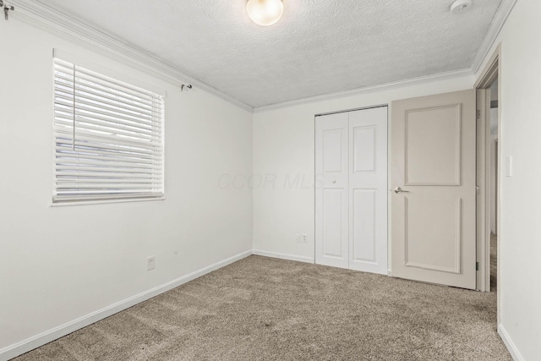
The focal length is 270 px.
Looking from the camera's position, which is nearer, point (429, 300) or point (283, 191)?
point (429, 300)

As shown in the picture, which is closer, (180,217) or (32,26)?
(32,26)

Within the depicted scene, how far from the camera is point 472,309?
233 centimetres

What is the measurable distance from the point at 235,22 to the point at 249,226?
2.89 meters

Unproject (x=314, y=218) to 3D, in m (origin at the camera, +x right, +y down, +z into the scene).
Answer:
(0.61, 0.54, 3.78)

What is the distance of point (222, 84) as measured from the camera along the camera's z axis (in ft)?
10.7

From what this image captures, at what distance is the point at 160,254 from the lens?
8.89ft

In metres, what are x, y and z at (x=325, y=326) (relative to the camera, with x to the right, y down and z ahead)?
(0.42, 1.12, 2.04)

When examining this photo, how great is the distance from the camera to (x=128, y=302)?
2.38 metres

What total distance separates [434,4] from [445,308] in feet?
7.89

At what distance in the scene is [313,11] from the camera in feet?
6.17

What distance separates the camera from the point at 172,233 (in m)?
2.85

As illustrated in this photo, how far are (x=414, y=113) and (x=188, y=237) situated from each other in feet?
9.53

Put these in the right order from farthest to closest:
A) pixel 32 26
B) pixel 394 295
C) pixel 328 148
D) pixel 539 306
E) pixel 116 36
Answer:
pixel 328 148
pixel 394 295
pixel 116 36
pixel 32 26
pixel 539 306

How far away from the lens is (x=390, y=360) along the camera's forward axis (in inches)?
64.8

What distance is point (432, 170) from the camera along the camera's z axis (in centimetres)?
289

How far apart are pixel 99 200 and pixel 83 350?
105cm

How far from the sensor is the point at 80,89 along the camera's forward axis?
2.08m

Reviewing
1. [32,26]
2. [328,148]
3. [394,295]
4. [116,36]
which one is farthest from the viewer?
[328,148]

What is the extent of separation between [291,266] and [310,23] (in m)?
2.81

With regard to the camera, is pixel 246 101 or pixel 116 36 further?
pixel 246 101

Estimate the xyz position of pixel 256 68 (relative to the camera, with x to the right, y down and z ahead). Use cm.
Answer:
(-15, -118, 283)

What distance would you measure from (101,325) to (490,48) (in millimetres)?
3878
